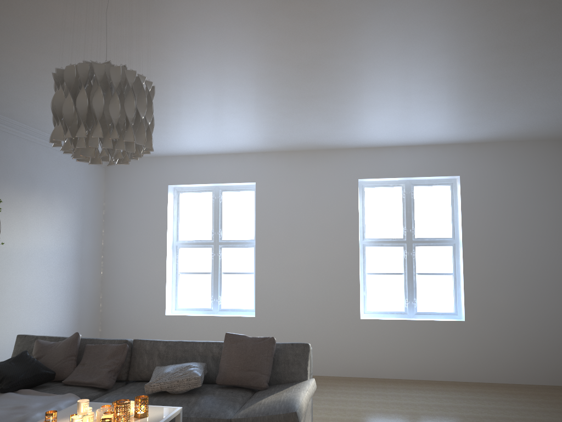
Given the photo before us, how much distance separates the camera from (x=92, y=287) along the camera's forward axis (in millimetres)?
6353

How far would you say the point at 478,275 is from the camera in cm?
569

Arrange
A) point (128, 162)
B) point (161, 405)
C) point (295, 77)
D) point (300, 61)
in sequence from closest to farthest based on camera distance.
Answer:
point (128, 162), point (161, 405), point (300, 61), point (295, 77)

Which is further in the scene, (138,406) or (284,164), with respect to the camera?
(284,164)

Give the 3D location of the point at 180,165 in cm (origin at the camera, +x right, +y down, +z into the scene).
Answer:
(-134, -71, 650)

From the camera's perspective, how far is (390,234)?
6.16 metres

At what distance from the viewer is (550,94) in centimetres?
414

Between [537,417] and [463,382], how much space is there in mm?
1273

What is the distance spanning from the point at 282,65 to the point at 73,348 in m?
2.78

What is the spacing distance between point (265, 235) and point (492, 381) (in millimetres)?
3151

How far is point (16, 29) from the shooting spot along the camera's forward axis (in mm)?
2983

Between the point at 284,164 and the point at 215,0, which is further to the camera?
the point at 284,164

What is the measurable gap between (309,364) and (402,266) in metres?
2.73

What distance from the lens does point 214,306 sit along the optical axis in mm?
6447

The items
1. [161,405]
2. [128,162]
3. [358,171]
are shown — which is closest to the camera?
[128,162]

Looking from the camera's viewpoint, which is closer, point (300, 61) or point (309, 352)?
point (300, 61)

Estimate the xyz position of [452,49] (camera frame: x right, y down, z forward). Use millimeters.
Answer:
(1150, -1135, 3263)

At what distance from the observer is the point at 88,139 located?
169cm

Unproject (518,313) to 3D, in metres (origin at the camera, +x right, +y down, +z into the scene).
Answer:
(2.72, 1.08, 5.57)

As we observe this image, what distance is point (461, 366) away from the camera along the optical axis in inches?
222

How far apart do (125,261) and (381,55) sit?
4537 mm

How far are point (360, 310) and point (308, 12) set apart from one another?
12.9 feet

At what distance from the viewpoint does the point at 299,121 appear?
4.91 m
